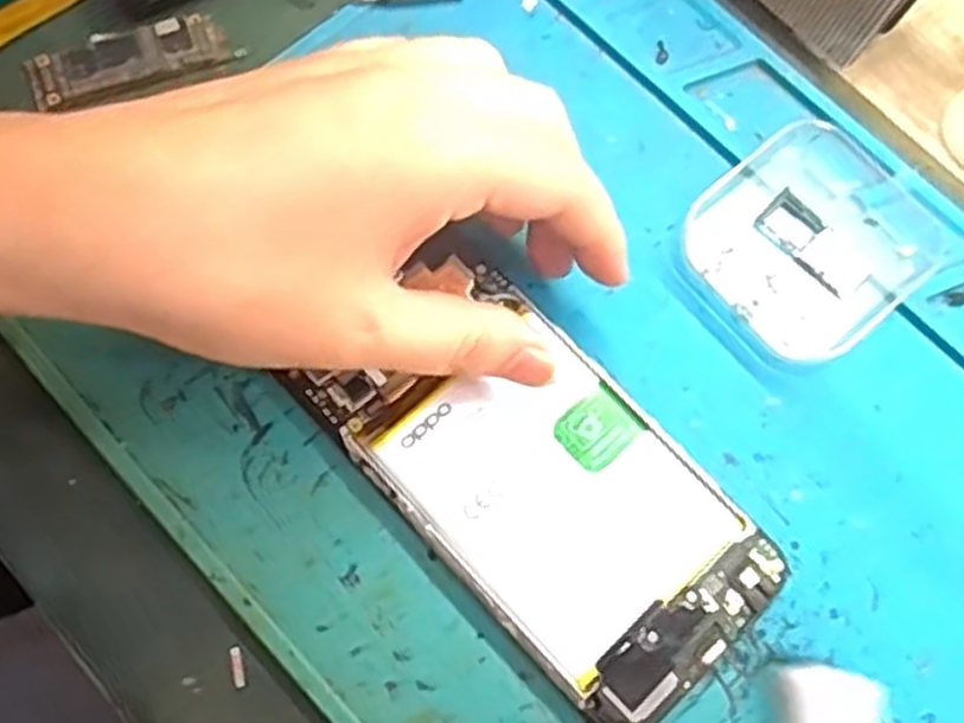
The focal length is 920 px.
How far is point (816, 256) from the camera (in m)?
0.282
